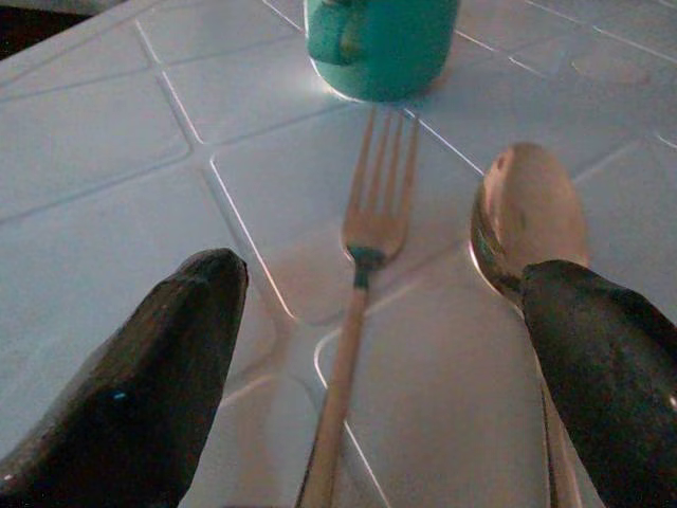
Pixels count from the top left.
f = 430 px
| Euclidean distance the point at (x=184, y=26) to the point at (x=661, y=211) (mm) | 296 |
| Euclidean distance the point at (x=37, y=47) to the point at (x=119, y=293) (mm) | 221 |
| Euclidean distance the point at (x=642, y=122) to the point at (x=111, y=86) (mm) | 278 |
| distance from camera to the point at (x=111, y=86) (mm) | 228 |
| range to the point at (x=642, y=122) (mm) | 220 |
